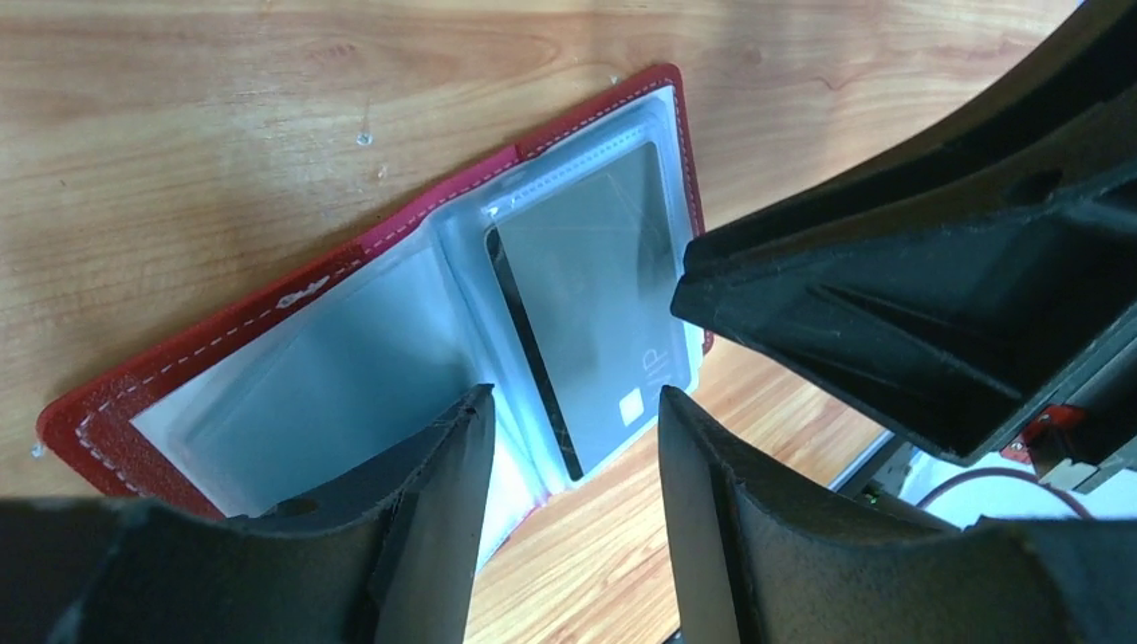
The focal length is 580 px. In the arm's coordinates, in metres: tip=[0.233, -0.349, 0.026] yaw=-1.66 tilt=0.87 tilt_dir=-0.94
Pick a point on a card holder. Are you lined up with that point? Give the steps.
Card holder: pixel (503, 289)
Spot straight below the gripper: (557, 387)
Error right in the image ≈ -0.016 m
Error up in the image ≈ 0.030 m
Image right, in the arm's axes = (cos(yaw), sin(yaw)) = (cos(-1.66), sin(-1.66)) = (-0.089, -0.996)
Image up, in the arm's axes = (-sin(yaw), cos(yaw)) = (0.996, -0.089)
Move = error right * image right + error up * image up = -0.016 * (-0.089, -0.996) + 0.030 * (0.996, -0.089) = (0.031, 0.013) m
New position = tip + move = (0.233, -0.349) + (0.031, 0.013) = (0.264, -0.336) m
Distance to move = sqrt(0.031^2 + 0.013^2) = 0.034 m
Lined up (within 0.02 m)? 0.034 >= 0.02, so no
